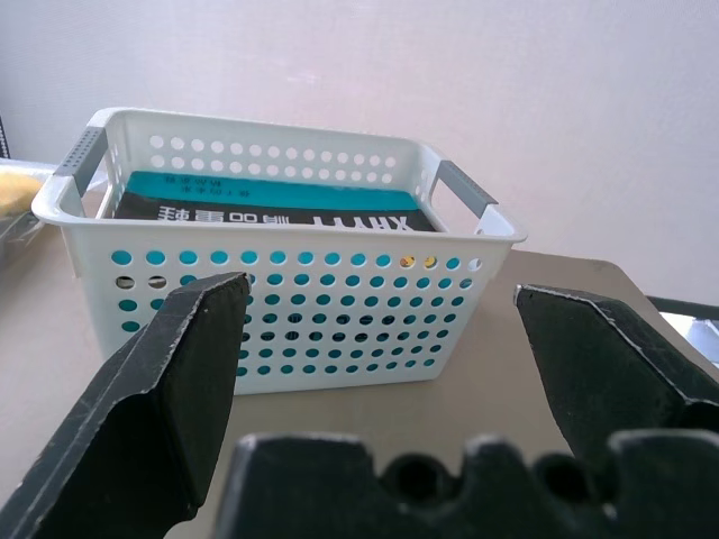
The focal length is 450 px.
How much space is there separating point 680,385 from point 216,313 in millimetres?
71

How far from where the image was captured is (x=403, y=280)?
0.244 metres

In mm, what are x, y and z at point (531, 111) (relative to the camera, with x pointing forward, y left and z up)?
(618, -248, 220)

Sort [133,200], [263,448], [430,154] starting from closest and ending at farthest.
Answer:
[263,448], [133,200], [430,154]

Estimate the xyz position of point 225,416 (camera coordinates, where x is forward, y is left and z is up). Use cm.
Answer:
(8.0, 2.3, -2.6)

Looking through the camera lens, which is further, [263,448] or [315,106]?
[315,106]

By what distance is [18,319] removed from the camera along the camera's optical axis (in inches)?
11.46

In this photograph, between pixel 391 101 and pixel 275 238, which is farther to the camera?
pixel 391 101

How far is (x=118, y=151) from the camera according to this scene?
309 millimetres

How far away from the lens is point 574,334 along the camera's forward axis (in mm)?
81

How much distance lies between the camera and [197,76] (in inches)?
22.84

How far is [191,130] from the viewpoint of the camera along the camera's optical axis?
331 millimetres

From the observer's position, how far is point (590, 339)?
7.6cm

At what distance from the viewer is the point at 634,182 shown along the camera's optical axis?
677mm

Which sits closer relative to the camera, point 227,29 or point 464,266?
point 464,266

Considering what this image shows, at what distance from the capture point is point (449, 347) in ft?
0.968

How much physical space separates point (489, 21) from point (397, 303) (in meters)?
0.472

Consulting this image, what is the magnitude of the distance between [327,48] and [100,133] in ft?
1.246

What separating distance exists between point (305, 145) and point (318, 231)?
17.3 centimetres

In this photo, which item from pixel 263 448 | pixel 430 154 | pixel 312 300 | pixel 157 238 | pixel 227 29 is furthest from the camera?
pixel 227 29

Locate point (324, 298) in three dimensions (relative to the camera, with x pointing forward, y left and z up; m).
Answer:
(0.237, 0.016, -0.016)

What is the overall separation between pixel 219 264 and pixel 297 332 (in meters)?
0.067
